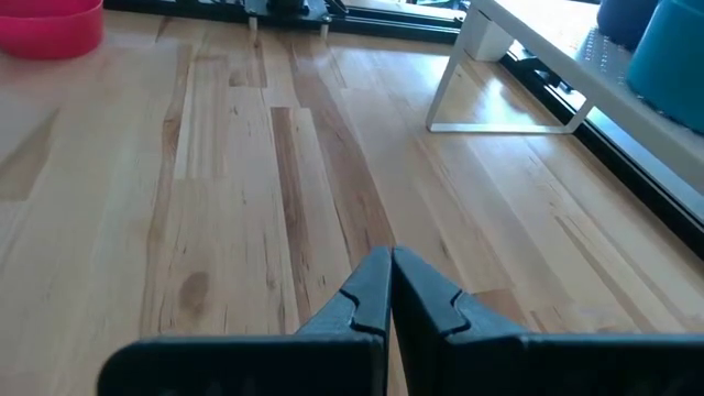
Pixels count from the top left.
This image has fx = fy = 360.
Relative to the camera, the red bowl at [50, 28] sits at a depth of 0.356 metres.
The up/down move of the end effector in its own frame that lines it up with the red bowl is 0.093 metres up.
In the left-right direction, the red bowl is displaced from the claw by 0.323 metres to the left.
